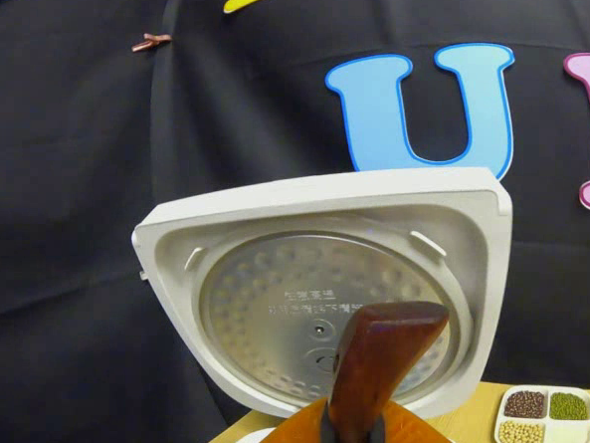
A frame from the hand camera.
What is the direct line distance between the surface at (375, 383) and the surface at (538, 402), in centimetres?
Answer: 47.7 centimetres
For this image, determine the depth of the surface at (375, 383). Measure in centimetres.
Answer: 8.9 centimetres
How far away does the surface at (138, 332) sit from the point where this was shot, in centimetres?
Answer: 76.1 centimetres
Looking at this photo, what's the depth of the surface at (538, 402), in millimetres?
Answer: 305 millimetres
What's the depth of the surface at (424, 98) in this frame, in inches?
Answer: 19.2 inches
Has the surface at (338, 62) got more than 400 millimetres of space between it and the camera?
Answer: yes
